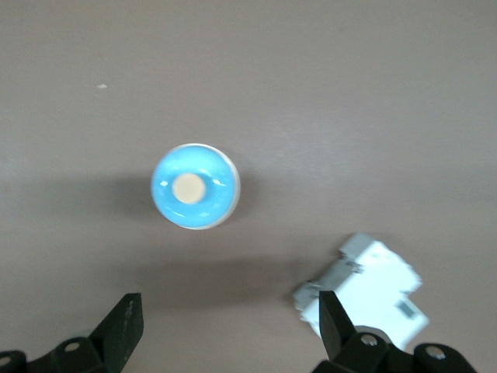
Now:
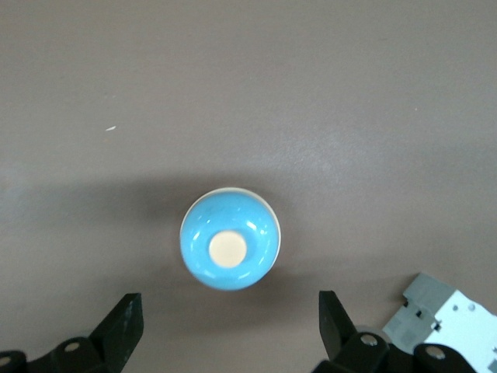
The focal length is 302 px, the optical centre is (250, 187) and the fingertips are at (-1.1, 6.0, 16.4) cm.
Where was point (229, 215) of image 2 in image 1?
[193, 162]
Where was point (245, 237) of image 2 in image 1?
[204, 181]
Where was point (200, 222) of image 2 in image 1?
[168, 166]
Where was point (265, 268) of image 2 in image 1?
[219, 213]
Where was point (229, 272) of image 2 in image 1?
[189, 208]
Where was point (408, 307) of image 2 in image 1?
[342, 259]
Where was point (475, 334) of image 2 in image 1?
[388, 277]
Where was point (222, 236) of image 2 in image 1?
[185, 177]
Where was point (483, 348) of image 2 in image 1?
[392, 290]
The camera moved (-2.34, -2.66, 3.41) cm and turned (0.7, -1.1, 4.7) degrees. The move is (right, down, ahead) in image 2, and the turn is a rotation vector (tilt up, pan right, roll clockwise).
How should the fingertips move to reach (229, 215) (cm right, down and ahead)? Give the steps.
In image 1: (193, 162)
Lens distortion: small
With the camera's turn undone = (193, 162) rotated by (-0.7, 1.1, -4.7) degrees = (197, 170)
Parallax in y = 170 - 215 = -45 px
Pixels from centre = 170 - 187 = -17 px
Depth = (focal length × move down - pixels from centre × move ahead) / parallax = (302 × (-2.66) - (-17) × 3.41) / (-45) = (-803.32 - (-57.97)) / (-45) = -745.35 / (-45) = 16.6 cm
Right of the camera = (x - centre x) × depth / focal length = (229 - 250) × 16.6 / 302 = -1.2 cm
Down from the camera = (y - centre y) × depth / focal length = (215 - 187) × 16.6 / 302 = 1.5 cm
From the fingertips = (right, down, depth) - fingertips = (-1.2, 1.5, 16.6) - (-1.1, 6.0, 16.4) = (-0.1, -4.5, 0.2) cm
Between the fingers? no
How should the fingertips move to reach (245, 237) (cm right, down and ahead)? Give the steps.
In image 1: (204, 181)
Lens distortion: small
With the camera's turn undone = (204, 181) rotated by (-0.7, 1.1, -4.7) degrees = (210, 188)
Parallax in y = 188 - 237 = -49 px
Pixels from centre = 188 - 187 = 1 px
Depth = (focal length × move down - pixels from centre × move ahead) / parallax = (302 × (-2.66) - 1 × 3.41) / (-49) = (-803.32 - 3.41) / (-49) = -806.73 / (-49) = 16.5 cm
Right of the camera = (x - centre x) × depth / focal length = (245 - 250) × 16.5 / 302 = -0.3 cm
Down from the camera = (y - centre y) × depth / focal length = (237 - 187) × 16.5 / 302 = 2.7 cm
From the fingertips = (right, down, depth) - fingertips = (-0.3, 2.7, 16.5) - (-1.1, 6.0, 16.4) = (0.8, -3.3, 0.1) cm
Between the fingers? no
